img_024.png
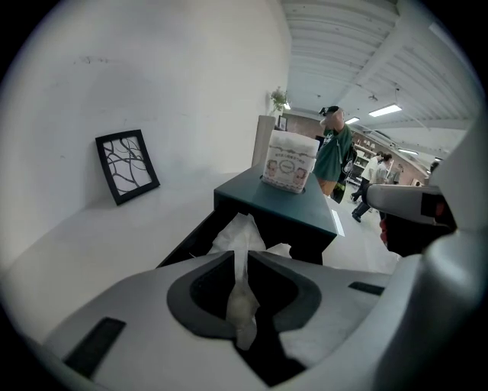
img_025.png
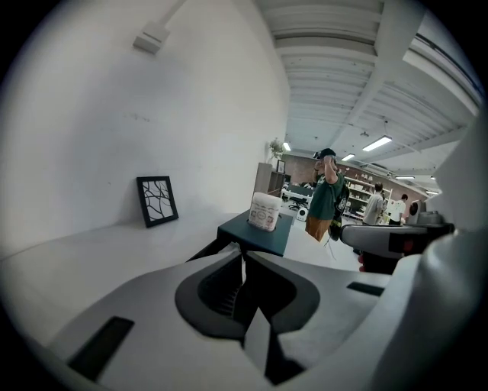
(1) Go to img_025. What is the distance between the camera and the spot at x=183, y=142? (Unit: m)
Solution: 0.377 m
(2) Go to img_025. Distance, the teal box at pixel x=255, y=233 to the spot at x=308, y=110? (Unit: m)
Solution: 3.216 m
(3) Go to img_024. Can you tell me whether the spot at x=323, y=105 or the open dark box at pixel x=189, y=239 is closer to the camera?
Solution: The open dark box at pixel x=189, y=239
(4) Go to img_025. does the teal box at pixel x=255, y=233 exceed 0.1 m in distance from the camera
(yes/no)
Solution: Yes
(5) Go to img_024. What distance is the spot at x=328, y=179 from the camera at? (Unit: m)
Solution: 1.185 m
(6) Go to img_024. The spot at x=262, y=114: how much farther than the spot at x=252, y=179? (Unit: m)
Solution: 0.643 m
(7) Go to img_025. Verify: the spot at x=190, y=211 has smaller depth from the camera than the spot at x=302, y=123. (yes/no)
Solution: Yes
